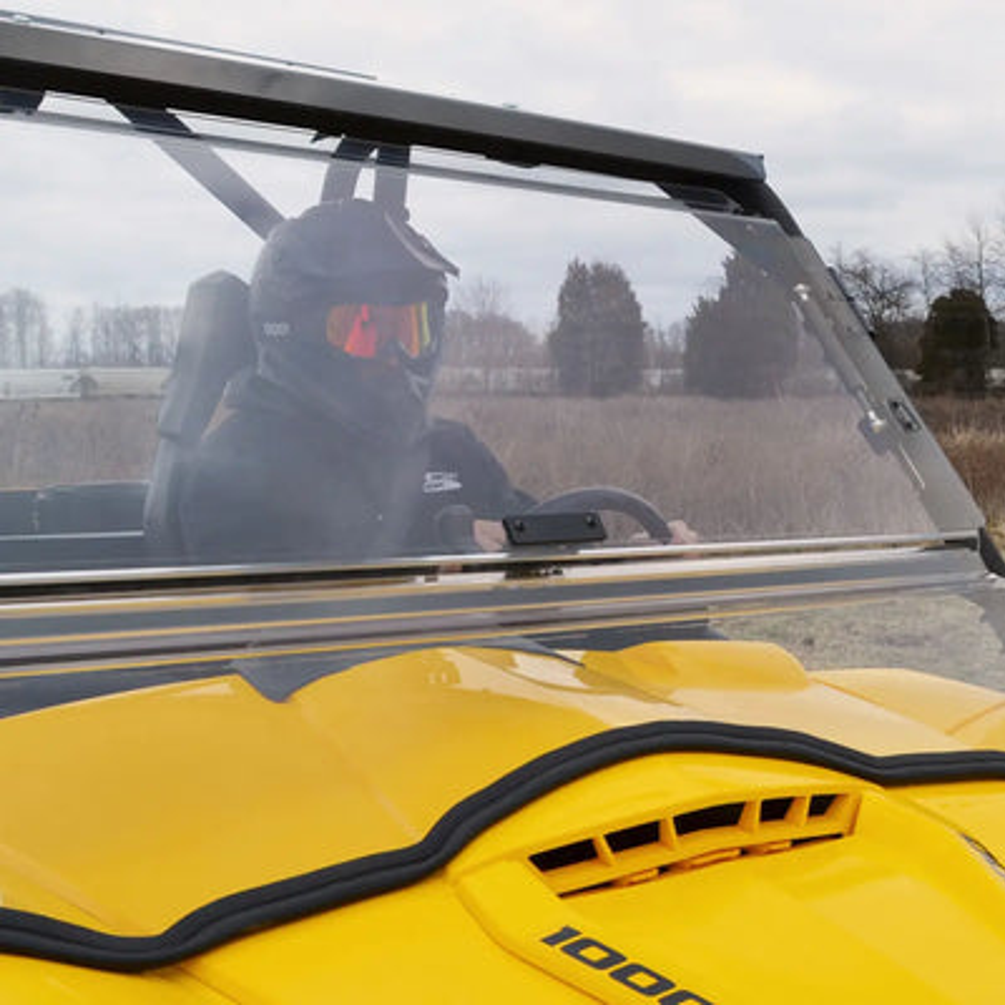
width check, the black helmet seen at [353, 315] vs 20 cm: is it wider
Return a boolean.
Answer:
true
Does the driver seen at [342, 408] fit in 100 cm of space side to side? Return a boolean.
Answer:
true
